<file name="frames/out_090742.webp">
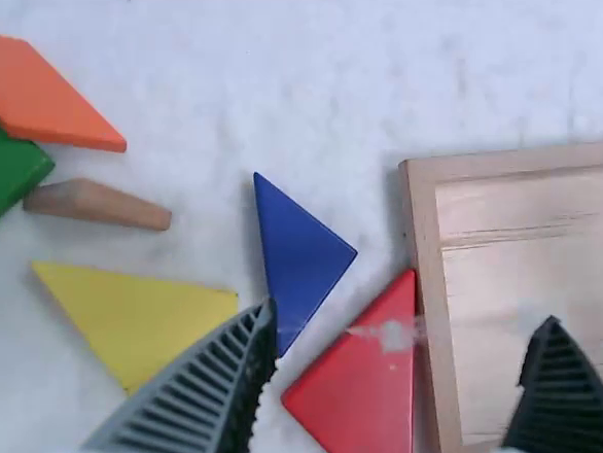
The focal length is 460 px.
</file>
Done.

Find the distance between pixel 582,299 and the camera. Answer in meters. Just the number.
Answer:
0.184
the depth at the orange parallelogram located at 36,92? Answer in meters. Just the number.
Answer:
0.151
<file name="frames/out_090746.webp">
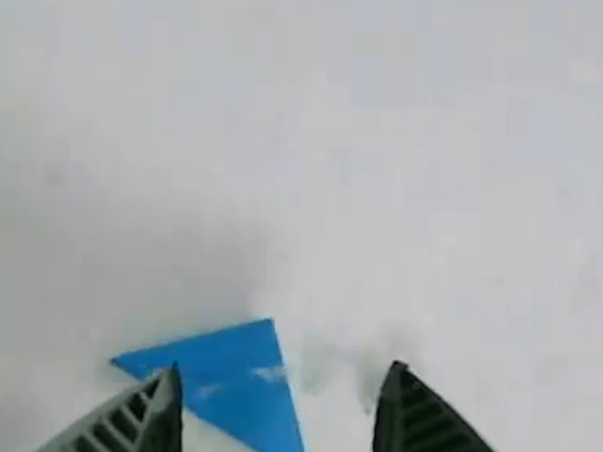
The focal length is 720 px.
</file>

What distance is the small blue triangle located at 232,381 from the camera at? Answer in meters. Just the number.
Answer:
0.141
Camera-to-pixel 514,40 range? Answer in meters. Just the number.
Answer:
0.176
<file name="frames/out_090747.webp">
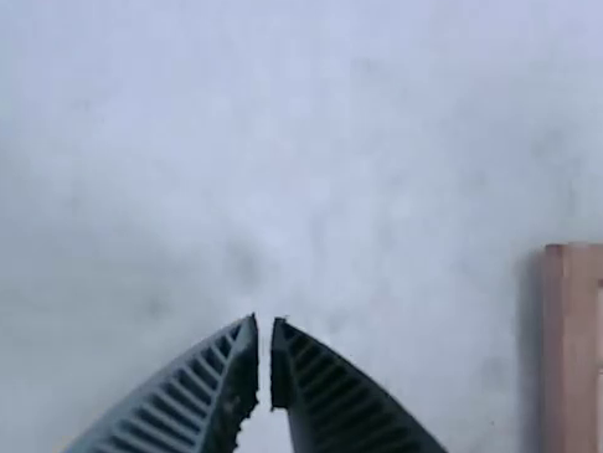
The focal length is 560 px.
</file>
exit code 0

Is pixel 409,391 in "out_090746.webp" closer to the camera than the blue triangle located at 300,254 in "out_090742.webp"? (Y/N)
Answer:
Y
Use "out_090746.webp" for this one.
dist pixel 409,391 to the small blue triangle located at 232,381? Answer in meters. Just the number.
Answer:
0.040
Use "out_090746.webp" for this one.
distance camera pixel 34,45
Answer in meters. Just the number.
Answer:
0.148
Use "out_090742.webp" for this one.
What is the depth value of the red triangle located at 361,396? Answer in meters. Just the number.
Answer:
0.162
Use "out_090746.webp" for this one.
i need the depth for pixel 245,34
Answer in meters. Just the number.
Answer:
0.160
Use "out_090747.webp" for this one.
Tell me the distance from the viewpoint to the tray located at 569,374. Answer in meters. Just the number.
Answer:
0.148
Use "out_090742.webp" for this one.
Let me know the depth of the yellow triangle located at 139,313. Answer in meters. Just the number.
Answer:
0.154
